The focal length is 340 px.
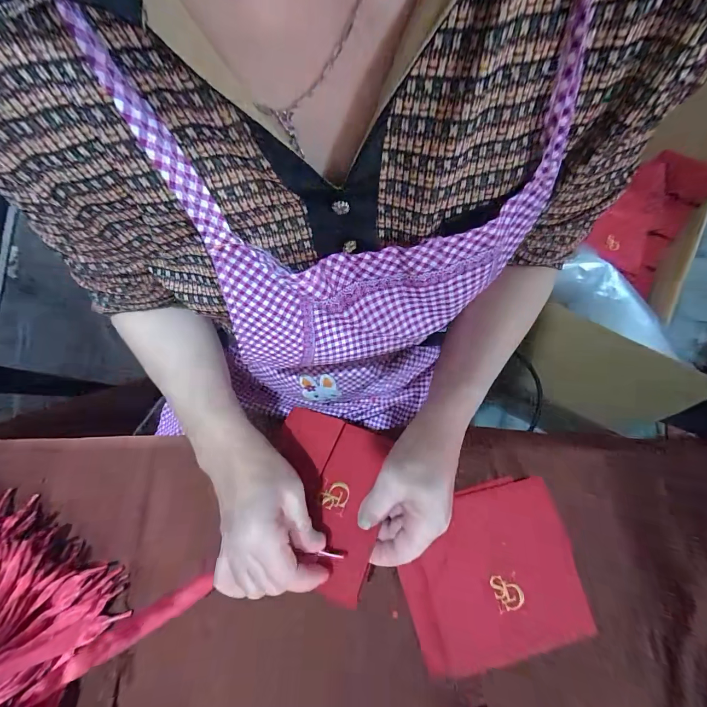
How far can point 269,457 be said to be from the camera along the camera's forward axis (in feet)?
0.928

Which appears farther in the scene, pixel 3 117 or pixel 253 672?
pixel 253 672

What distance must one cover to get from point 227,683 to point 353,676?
11.8cm

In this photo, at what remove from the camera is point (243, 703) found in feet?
1.014

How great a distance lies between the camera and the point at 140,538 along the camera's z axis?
340mm

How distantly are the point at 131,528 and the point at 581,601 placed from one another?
1.437ft

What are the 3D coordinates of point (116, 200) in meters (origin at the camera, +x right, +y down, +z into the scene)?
(-0.132, -0.085, 0.188)

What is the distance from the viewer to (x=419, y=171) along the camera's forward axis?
0.169 m

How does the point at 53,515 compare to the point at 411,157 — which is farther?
the point at 53,515

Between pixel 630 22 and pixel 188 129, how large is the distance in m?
0.196

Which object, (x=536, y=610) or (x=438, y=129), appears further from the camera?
(x=536, y=610)

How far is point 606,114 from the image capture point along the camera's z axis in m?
0.172

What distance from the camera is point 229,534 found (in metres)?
0.245

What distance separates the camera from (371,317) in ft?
0.788

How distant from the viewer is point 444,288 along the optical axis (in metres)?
0.228

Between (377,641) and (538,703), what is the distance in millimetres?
163

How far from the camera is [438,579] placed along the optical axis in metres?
0.317

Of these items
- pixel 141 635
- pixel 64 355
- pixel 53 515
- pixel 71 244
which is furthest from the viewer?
pixel 64 355

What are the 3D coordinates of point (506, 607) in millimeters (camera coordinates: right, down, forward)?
(140, 233, 308)

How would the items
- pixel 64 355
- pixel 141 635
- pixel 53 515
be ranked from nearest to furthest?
1. pixel 141 635
2. pixel 53 515
3. pixel 64 355

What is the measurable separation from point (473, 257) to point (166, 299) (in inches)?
10.90

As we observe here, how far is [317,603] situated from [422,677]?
115 millimetres

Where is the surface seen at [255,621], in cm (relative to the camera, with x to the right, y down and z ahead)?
(-9.7, 26.4, 33.1)
